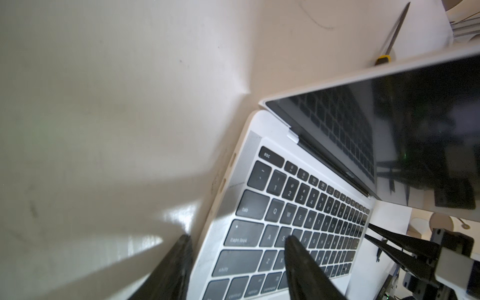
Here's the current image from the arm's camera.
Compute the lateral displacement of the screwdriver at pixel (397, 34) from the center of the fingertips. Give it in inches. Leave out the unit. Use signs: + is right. +8.8
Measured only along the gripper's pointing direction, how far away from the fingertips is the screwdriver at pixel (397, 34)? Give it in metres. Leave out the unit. 0.216
